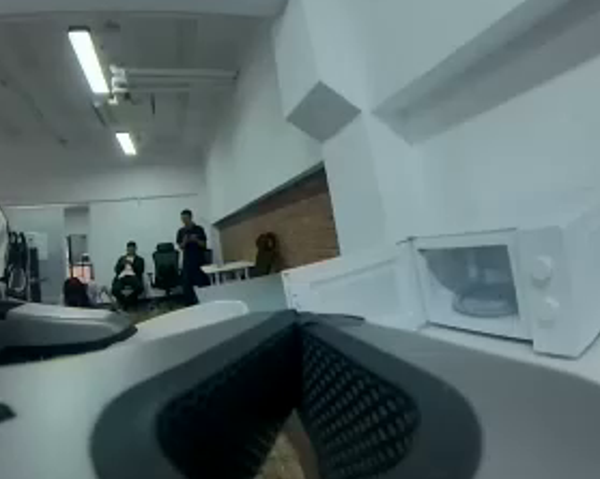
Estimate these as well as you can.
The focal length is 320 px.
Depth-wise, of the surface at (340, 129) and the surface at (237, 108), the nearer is the surface at (340, 129).
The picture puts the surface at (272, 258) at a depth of 2.90 m.
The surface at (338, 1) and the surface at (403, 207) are 0.87 m apart.
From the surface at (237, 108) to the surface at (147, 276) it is 3.37 m.
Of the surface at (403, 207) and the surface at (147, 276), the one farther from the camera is the surface at (147, 276).
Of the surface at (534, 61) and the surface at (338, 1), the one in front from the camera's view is the surface at (534, 61).
